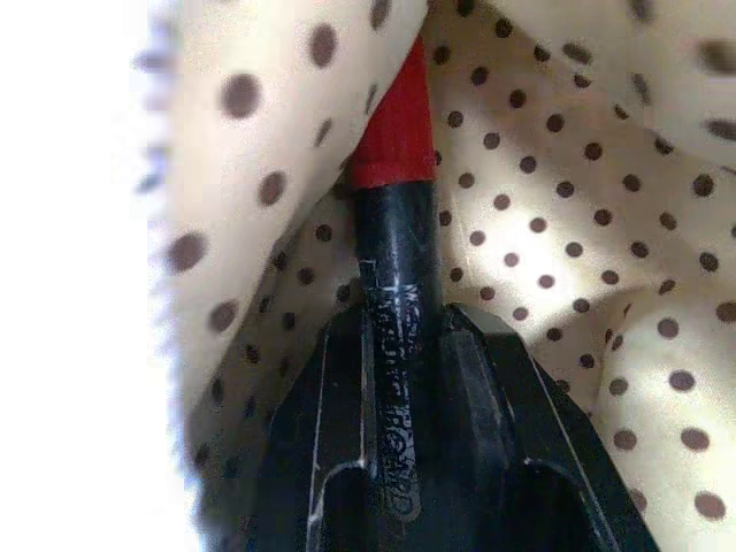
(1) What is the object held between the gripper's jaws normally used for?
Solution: Writing or drawing.
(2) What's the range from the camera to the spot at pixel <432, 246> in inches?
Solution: approximately 3.4 inches
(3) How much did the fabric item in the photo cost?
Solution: The price of the fabric item cannot be determined from the photo.
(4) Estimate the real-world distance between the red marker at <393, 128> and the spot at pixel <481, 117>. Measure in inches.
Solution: approximately 1.0 inches
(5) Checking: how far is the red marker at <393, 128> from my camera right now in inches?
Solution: approximately 3.2 inches
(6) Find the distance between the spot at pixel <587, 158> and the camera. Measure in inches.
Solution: approximately 3.7 inches
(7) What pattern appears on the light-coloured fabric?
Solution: The fabric has a pattern of dark brown polka dots.
